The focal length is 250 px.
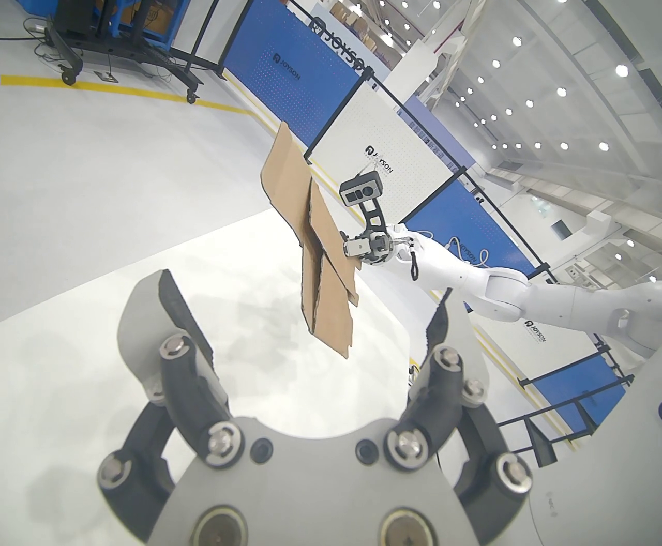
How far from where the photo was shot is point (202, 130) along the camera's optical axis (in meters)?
1.914

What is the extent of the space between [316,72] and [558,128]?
507.6cm

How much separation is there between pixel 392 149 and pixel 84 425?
9.856 ft

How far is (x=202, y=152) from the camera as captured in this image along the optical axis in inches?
68.02

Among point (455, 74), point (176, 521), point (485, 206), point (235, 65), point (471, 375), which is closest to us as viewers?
point (176, 521)

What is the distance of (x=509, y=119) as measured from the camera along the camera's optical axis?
5130 millimetres

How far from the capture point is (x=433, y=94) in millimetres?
5293

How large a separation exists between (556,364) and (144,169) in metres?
4.343

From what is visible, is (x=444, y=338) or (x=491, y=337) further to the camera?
(x=491, y=337)

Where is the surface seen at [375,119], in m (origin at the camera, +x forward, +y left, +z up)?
(2.544, -0.625, 1.656)

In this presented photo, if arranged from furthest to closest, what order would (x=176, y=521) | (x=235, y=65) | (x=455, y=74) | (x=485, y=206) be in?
(x=455, y=74) > (x=235, y=65) > (x=485, y=206) > (x=176, y=521)

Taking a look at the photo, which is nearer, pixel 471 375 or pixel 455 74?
pixel 471 375

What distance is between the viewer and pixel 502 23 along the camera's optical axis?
369.5 centimetres

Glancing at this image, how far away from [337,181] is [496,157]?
16.805ft

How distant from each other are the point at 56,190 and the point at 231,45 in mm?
3018

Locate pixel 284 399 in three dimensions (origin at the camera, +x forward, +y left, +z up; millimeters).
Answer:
(382, 49, -190)

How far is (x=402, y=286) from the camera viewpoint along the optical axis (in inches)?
103.32

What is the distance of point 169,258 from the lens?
15.23 inches

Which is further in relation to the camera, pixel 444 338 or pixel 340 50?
pixel 340 50

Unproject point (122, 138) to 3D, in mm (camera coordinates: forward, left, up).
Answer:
(1306, 1077, 772)

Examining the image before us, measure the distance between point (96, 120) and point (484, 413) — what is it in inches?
76.78

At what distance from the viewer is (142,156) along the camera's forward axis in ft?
4.339

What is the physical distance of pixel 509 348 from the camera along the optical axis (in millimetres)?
2937
